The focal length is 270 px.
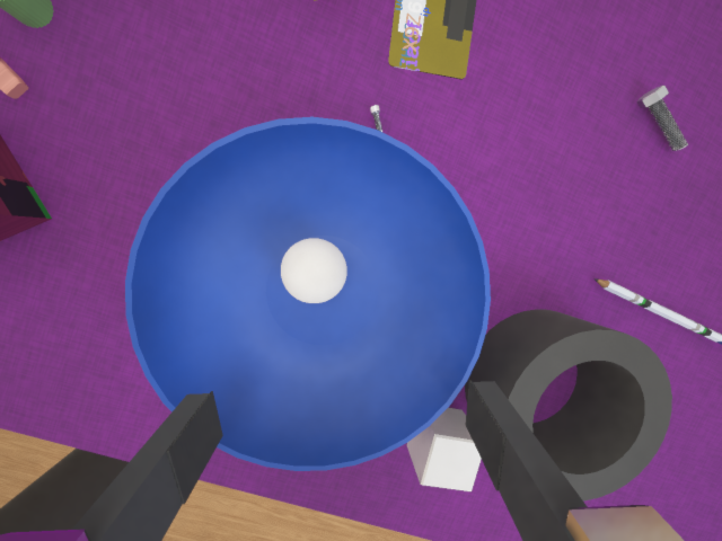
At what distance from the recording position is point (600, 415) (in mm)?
193

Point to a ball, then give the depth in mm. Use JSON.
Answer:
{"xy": [314, 271], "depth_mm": 143}

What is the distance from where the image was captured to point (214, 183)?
0.473ft

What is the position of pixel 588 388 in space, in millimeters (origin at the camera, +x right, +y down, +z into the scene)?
(176, 91, 206)

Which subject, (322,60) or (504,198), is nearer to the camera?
(322,60)

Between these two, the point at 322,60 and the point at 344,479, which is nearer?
the point at 322,60

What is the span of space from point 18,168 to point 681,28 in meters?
0.455

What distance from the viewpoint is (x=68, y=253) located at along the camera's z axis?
0.560 feet

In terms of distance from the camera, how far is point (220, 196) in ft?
0.496

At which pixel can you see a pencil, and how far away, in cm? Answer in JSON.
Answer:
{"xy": [659, 310], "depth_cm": 20.9}

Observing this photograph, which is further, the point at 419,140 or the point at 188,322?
the point at 419,140

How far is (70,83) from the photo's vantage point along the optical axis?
16.1 centimetres

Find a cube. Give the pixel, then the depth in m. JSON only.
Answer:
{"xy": [446, 453], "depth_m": 0.172}

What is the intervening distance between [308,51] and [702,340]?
1.254 ft

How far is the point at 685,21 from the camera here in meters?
0.192

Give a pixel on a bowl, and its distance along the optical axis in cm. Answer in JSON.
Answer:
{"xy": [283, 346], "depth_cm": 18.6}

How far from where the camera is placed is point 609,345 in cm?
16.1

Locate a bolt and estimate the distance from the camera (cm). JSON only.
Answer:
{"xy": [376, 116], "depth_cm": 17.5}

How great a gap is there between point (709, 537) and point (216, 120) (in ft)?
1.800

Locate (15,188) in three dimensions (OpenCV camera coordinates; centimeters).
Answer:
(-20.0, -4.7, 15.4)

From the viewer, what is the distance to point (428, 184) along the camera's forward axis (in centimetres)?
14.9

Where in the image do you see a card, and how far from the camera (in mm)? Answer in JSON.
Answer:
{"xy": [432, 36], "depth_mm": 176}

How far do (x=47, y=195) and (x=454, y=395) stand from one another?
277mm
